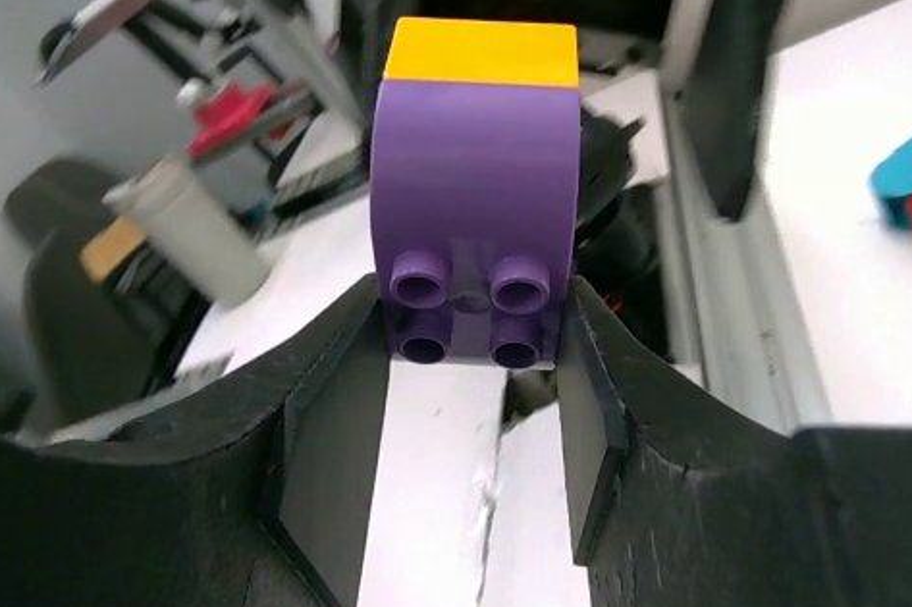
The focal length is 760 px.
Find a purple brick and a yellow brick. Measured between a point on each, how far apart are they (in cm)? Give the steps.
Purple brick: at (471, 211), depth: about 11.6 cm
Yellow brick: at (482, 52), depth: about 12.5 cm
Gap in the image plane: about 2.6 cm
Depth gap = 12.5 - 11.6 = 0.9 cm
Distance = sqrt(gap in the image plane^2 + depth gap^2) = sqrt(2.6^2 + 0.9^2) = 2.8 cm
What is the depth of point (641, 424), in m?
0.081
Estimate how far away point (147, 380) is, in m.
1.969
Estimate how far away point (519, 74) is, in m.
0.122
